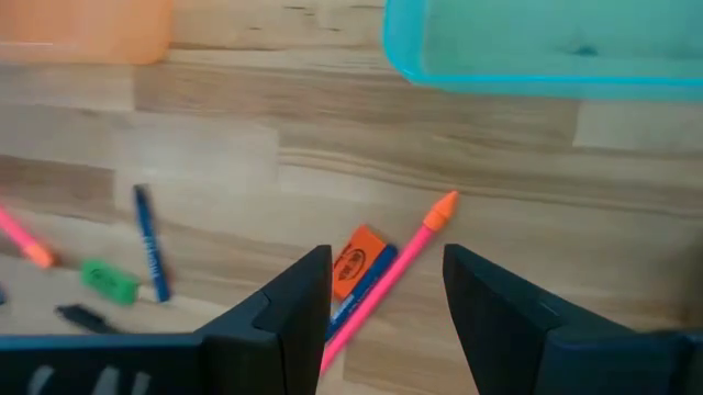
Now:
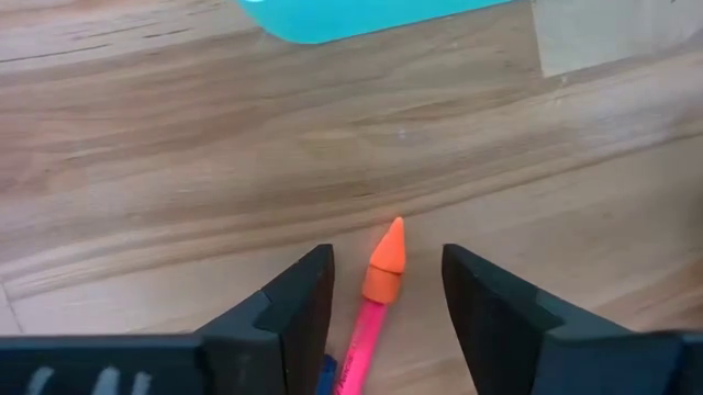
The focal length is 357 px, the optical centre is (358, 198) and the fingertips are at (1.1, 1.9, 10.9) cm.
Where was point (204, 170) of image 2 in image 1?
[376, 136]
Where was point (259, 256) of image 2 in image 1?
[384, 185]
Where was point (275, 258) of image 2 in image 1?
[390, 189]
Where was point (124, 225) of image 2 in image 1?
[336, 148]
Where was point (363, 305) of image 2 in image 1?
[420, 227]
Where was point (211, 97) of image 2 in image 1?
[389, 102]
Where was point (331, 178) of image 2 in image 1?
[429, 160]
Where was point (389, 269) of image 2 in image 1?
[442, 214]
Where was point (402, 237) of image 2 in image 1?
[453, 202]
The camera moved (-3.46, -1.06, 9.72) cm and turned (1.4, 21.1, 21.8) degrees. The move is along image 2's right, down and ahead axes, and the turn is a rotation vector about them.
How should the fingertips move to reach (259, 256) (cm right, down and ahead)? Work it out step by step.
Same point in image 1: (384, 185)
Lens distortion: small
Corrected for the turn = (384, 185) rotated by (-1.4, -21.1, -21.8) degrees = (247, 210)
Parallax in y = 210 − 256 = -46 px
Pixels from centre = 210 − 198 = 12 px
Depth = (focal length × move down − pixels from centre × move ahead) / parallax = (357 × (-1.06) − 12 × 9.72) / (-46) = (-378.42 − 116.64) / (-46) = -495.06 / (-46) = 10.8 cm
Right of the camera = (x − centre x) × depth / focal length = (259 − 358) × 10.8 / 357 = -3.0 cm
Down from the camera = (y − centre y) × depth / focal length = (256 − 198) × 10.8 / 357 = 1.8 cm
Offset = (right, down, depth) − fingertips = (-3.0, 1.8, 10.8) − (1.1, 1.9, 10.9) = (-4.1, -0.1, -0.1) cm
If I closed now, would that point be between the fingertips? maybe
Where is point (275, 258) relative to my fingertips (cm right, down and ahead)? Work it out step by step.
Same point in image 1: (390, 189)
Lens distortion: small
Corrected for the turn = (390, 189) rotated by (-1.4, -21.1, -21.8) degrees = (255, 211)
Parallax in y = 211 − 258 = -47 px
Pixels from centre = 211 − 198 = 13 px
Depth = (focal length × move down − pixels from centre × move ahead) / parallax = (357 × (-1.06) − 13 × 9.72) / (-47) = (-378.42 − 126.36) / (-47) = -504.78 / (-47) = 10.7 cm
Right of the camera = (x − centre x) × depth / focal length = (275 − 358) × 10.7 / 357 = -2.5 cm
Down from the camera = (y − centre y) × depth / focal length = (258 − 198) × 10.7 / 357 = 1.8 cm
Offset = (right, down, depth) − fingertips = (-2.5, 1.8, 10.7) − (1.1, 1.9, 10.9) = (-3.6, -0.1, -0.2) cm
If I closed now, would that point be between the fingertips? maybe
